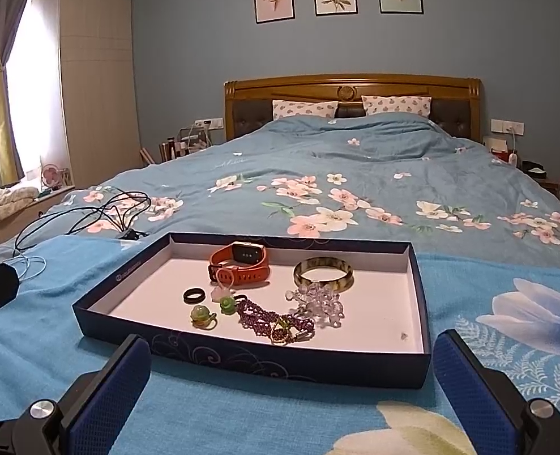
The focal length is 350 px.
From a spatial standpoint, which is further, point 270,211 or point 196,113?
point 196,113

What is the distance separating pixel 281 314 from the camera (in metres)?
0.306

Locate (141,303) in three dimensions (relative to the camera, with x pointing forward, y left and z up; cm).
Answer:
(33.4, 14.3, -7.7)

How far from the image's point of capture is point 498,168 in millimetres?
1172

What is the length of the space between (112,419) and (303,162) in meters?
1.120

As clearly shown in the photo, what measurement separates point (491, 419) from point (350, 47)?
2462 millimetres

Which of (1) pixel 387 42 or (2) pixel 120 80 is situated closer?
(1) pixel 387 42

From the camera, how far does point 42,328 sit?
28.4 cm

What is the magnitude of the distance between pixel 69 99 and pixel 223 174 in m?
1.872

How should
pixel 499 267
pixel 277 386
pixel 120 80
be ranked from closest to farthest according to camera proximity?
pixel 277 386 → pixel 499 267 → pixel 120 80

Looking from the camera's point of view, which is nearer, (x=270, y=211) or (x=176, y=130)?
(x=270, y=211)

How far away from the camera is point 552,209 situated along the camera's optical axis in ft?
2.522

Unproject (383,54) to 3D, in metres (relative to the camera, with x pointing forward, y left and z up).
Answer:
(2.071, -0.685, 1.172)

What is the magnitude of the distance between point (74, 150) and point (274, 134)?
60.07 inches

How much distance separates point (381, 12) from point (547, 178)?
1.647m

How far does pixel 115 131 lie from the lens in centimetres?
261.8

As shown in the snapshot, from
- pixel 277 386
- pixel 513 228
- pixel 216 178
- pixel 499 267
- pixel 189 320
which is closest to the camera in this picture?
pixel 277 386

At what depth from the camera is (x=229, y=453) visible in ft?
0.565

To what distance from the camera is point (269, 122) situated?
216.9 centimetres

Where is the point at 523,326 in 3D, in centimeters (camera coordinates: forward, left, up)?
(24.6, -21.7, -8.6)

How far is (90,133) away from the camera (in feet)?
7.777

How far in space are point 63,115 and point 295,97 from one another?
5.589 feet

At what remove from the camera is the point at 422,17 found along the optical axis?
187.9cm
